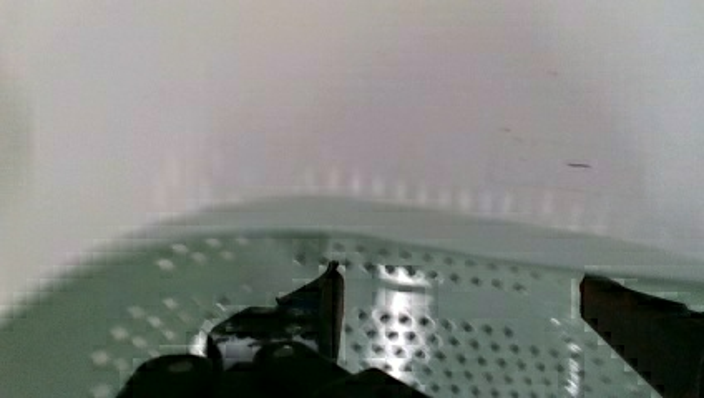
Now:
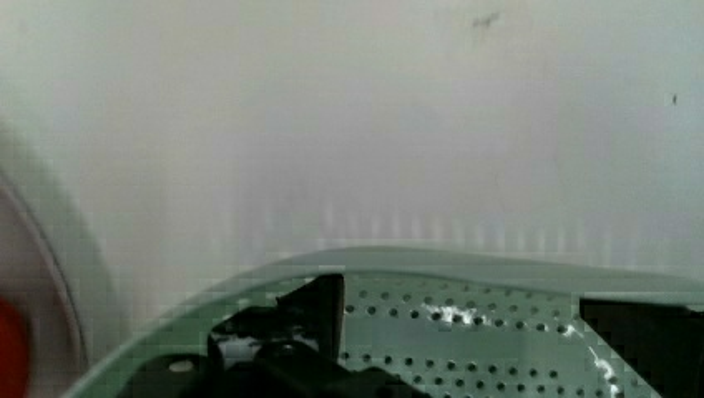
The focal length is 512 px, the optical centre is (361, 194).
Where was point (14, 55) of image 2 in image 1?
out of view
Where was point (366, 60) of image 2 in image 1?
out of view
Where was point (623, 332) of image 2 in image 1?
on the gripper
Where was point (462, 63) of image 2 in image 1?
out of view
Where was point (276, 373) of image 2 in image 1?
on the gripper
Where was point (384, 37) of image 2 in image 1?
out of view
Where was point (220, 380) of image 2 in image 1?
on the gripper
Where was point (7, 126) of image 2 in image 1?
out of view
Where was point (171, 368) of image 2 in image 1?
on the gripper
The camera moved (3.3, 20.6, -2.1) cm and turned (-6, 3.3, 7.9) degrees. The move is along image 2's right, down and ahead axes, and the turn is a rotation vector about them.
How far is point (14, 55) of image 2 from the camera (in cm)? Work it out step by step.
In image 1: out of view, so can't triangulate
Depth: about 19.3 cm
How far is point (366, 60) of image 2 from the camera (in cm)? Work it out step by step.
In image 1: out of view, so can't triangulate
Depth: about 18.4 cm
